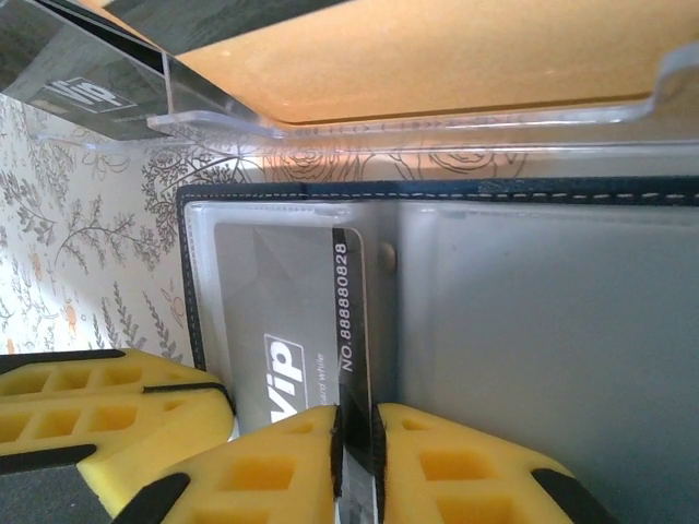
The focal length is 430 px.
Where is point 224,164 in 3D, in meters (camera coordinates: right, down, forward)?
(-0.039, -0.030, 0.130)

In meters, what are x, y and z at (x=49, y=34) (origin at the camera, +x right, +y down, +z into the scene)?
(-0.062, -0.047, 0.086)

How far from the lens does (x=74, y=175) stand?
0.21 meters

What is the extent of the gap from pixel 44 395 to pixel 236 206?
73mm

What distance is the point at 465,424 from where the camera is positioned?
0.261ft

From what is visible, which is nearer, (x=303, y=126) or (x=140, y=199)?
(x=303, y=126)

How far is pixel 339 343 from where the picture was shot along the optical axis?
8.9cm

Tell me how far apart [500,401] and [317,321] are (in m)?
0.04

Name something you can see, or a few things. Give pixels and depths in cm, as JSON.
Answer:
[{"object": "card", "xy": [289, 317], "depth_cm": 10.0}]

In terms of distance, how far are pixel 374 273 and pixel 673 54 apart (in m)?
0.06

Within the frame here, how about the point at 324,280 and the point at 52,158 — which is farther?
the point at 52,158

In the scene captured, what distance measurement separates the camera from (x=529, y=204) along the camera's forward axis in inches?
2.68

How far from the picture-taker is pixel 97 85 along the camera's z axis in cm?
10.9

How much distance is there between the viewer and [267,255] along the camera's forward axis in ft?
0.33

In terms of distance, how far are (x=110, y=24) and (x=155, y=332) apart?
0.13 metres

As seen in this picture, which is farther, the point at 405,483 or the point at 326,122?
the point at 326,122

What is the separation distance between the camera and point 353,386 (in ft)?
0.29

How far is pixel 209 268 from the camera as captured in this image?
0.12 meters
